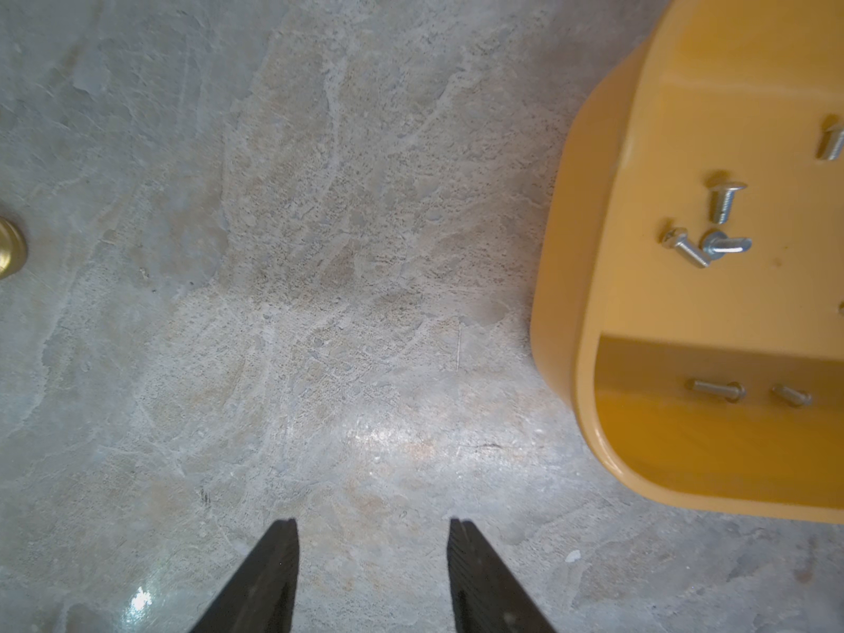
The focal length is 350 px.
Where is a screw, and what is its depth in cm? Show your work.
Location: (675, 240)
Endpoints: (667, 233), (708, 258)
Apparent span = √((708 − 667)² + (258 − 233)²) = 48 px
True span ≈ 2.3 cm
Depth = focal length × true span ÷ apparent span = 350 × 2.3 ÷ 48 = 16.8 cm
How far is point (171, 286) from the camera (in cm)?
16.8
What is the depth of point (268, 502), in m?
0.191
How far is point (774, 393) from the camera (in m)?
0.176
